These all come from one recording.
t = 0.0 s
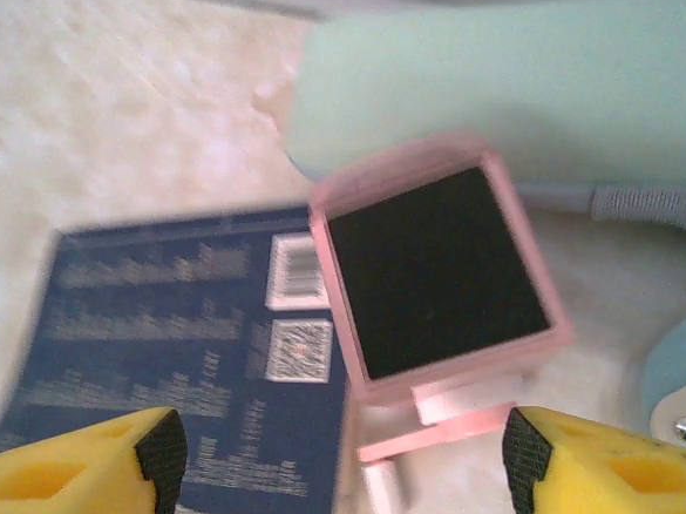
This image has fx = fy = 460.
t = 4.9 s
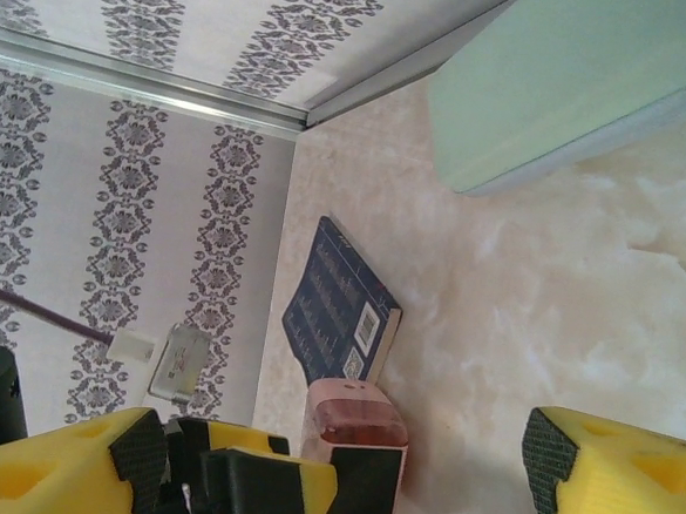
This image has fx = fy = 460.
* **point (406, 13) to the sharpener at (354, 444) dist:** 12 in
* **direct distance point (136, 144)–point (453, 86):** 20 in
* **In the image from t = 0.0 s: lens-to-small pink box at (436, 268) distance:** 4 in
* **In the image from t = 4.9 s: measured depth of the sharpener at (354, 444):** 11 in
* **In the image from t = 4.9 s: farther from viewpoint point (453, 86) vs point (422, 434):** point (422, 434)
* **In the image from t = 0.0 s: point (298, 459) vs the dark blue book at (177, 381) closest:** point (298, 459)
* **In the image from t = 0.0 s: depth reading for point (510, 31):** 6 in
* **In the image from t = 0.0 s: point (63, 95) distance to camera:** 13 in
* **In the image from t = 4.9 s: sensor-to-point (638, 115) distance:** 6 in
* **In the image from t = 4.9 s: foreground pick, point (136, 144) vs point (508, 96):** point (508, 96)
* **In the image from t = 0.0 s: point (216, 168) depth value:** 10 in
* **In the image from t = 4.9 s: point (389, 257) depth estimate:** 14 in
